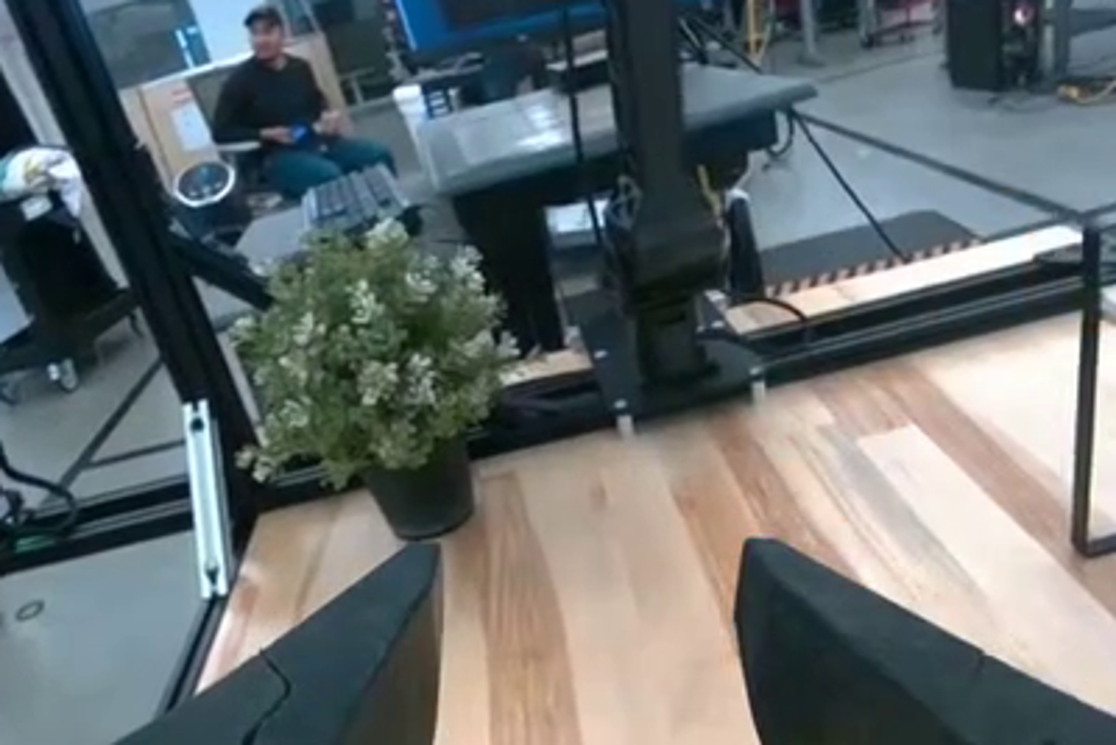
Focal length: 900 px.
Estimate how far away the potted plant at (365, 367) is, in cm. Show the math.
Real size ≈ 16.6 cm
Endpoints: (339, 486), (397, 227)
Size in the image = sqrt((397 - 339)^2 + (486 - 227)^2) = 265 px
Depth = focal length * real size / size in the image = 900 * 16.6 / 265 = 56.4 cm
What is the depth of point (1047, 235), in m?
0.841
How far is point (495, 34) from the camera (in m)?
1.253
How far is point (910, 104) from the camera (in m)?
4.729
